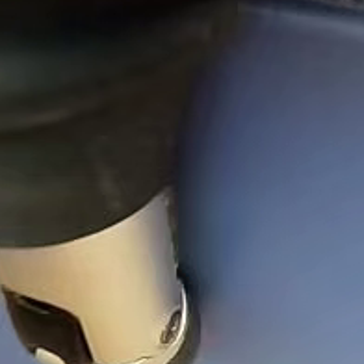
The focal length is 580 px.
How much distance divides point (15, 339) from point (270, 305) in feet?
0.214

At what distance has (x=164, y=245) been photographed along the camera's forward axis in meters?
0.096

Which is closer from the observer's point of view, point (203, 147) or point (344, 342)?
point (203, 147)

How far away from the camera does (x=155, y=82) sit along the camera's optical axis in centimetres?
6.9

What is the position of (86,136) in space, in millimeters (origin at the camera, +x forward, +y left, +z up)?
(72, 11, 6)

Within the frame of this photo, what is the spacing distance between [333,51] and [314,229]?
3.8 cm

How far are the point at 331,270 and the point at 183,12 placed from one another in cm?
6.5

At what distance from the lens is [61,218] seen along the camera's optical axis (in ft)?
0.266

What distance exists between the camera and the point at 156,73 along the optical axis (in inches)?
2.67

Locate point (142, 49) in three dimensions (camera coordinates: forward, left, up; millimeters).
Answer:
(65, 4, 15)

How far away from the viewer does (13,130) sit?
0.068 meters

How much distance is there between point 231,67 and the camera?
85 mm

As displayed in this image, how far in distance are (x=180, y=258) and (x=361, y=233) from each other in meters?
0.035

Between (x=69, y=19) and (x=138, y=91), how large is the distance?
0.013 m

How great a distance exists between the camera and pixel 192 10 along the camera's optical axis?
0.216 feet

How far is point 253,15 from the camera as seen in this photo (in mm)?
77

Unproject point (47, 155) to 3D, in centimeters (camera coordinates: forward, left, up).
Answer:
(7.2, 1.6, 0.3)

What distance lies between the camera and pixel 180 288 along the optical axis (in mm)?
115

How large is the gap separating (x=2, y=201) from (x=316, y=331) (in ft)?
0.241
